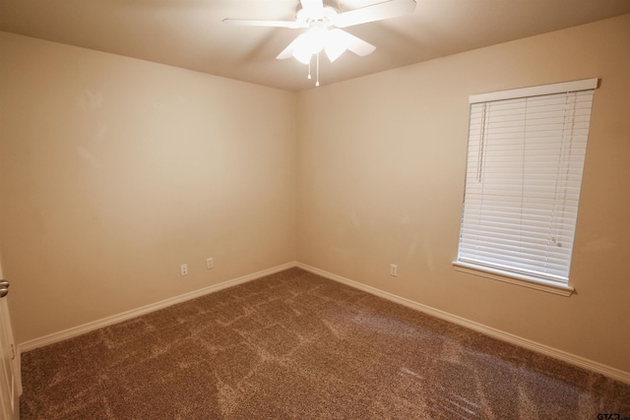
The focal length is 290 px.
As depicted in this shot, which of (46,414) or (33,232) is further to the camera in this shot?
(33,232)

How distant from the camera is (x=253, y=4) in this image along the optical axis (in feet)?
5.48

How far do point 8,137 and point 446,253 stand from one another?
3507 millimetres

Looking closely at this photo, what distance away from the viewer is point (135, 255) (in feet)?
8.80

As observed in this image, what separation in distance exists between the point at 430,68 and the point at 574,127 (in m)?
1.16

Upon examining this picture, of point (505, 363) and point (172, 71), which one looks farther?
point (172, 71)

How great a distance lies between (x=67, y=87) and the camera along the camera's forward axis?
2.21 metres

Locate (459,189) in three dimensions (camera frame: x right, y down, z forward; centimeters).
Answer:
(125, -18, 252)

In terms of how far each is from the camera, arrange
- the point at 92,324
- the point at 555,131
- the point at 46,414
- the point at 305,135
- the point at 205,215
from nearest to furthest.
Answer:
the point at 46,414 < the point at 555,131 < the point at 92,324 < the point at 205,215 < the point at 305,135

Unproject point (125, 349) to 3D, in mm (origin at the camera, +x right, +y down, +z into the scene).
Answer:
(-1461, 1078, 2242)

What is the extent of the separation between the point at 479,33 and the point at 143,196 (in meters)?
3.01

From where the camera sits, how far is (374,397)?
1800mm

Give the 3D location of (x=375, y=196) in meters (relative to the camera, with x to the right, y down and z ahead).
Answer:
(0.64, -0.15, 3.09)

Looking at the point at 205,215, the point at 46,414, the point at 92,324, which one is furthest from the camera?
the point at 205,215

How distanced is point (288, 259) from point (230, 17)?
292 cm

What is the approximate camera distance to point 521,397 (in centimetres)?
181

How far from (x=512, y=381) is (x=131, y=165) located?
133 inches

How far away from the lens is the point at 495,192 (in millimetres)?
2361

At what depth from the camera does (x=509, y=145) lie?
89.3 inches

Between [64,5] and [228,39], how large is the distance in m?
0.93

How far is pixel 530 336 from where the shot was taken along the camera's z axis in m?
2.27

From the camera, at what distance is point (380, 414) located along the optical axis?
5.50ft

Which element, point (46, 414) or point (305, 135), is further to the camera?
point (305, 135)
